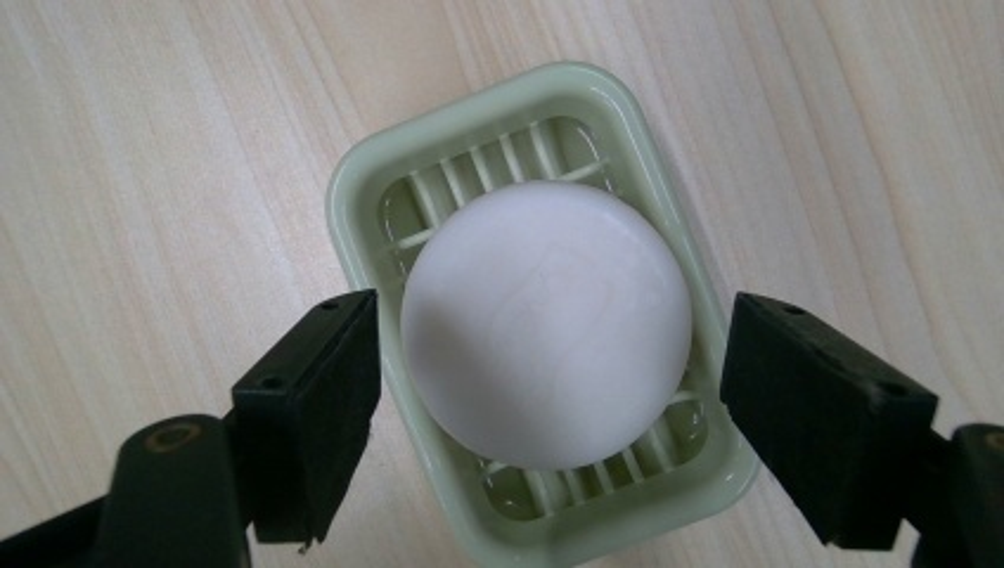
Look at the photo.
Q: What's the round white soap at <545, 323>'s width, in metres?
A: 0.063 m
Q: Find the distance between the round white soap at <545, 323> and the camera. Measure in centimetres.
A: 11.0 cm
